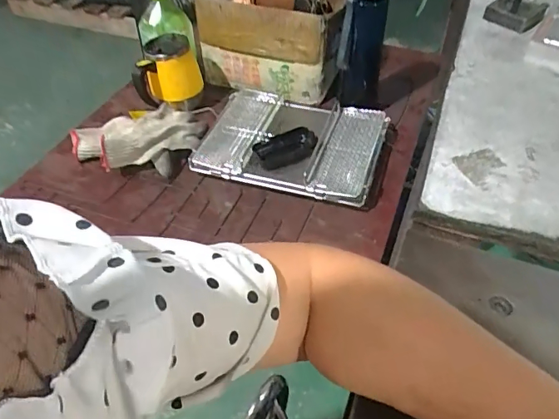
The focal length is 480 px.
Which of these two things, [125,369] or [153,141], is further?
[153,141]

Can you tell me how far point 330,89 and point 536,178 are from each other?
0.604 metres

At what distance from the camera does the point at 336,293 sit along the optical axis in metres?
0.301

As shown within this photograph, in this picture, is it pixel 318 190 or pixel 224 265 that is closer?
pixel 224 265

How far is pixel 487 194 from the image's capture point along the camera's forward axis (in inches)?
17.50

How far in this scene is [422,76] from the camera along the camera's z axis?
3.492 ft

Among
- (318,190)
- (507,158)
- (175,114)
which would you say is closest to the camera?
(507,158)

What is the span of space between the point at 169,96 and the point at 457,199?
31.80 inches

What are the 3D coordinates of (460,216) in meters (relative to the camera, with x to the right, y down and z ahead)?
(0.161, 0.006, 0.423)

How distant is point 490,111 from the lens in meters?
0.542

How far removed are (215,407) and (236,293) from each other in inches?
39.00

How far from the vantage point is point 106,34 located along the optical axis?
8.672ft

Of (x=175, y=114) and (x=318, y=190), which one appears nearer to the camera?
(x=318, y=190)

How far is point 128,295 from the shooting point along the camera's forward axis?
204mm

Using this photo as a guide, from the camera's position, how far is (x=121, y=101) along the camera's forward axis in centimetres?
104.2

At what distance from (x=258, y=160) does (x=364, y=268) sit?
1.760ft

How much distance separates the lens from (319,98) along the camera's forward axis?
1.026 metres

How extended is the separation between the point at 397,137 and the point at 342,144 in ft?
0.390

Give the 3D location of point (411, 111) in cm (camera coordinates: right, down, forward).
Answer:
(27.6, -20.4, 99.4)

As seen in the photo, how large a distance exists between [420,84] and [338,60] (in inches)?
10.82

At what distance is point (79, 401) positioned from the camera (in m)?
0.199

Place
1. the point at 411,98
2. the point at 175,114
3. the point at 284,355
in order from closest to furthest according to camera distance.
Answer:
the point at 284,355 < the point at 175,114 < the point at 411,98

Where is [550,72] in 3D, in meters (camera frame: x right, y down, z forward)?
(0.346, -0.175, 0.608)
